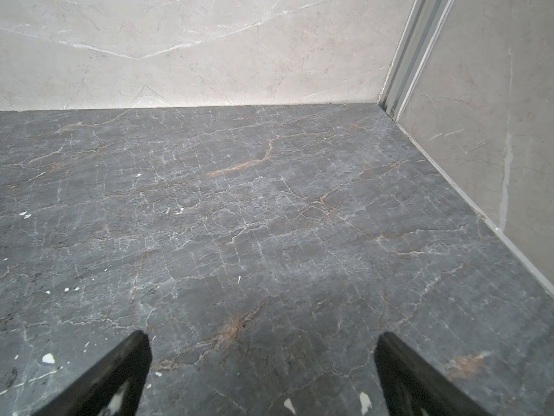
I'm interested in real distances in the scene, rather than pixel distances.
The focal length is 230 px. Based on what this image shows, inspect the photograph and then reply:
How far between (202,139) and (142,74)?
0.15m

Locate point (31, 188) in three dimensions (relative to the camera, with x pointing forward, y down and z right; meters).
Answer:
(0.242, -0.020, -0.267)

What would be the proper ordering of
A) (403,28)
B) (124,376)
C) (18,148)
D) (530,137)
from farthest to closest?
(403,28)
(18,148)
(530,137)
(124,376)

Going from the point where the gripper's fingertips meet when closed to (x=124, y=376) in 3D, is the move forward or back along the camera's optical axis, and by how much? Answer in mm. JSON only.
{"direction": "back", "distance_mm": 19}

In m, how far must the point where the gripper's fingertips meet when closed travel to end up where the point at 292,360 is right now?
0.08

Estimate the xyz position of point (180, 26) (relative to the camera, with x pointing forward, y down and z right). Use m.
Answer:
(0.324, -0.239, -0.137)

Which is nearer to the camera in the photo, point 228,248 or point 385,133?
point 228,248

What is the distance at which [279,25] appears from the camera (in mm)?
341

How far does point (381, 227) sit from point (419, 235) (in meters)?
0.04

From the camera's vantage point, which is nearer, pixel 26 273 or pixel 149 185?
pixel 26 273

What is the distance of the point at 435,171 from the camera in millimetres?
314

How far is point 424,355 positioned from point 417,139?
31.3 centimetres

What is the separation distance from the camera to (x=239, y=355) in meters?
0.16

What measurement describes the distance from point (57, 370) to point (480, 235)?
0.37 metres

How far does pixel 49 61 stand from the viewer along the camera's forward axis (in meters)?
0.33

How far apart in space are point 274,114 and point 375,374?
13.47 inches

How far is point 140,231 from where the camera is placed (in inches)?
8.48

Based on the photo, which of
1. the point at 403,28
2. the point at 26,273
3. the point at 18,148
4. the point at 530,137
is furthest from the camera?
the point at 403,28

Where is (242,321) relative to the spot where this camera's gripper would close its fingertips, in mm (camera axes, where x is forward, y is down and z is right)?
(76, 27, -23)

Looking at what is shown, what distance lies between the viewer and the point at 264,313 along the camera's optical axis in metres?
0.18

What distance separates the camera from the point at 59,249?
19.8cm

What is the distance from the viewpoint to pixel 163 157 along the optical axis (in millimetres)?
292

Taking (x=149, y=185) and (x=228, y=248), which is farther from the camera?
(x=149, y=185)

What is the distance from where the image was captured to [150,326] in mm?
164

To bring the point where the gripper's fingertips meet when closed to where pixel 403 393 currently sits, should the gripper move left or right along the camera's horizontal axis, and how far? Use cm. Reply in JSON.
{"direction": "right", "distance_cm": 4.6}

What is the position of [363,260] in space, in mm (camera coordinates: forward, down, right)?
(211, 44, 76)

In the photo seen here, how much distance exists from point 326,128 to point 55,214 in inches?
13.79
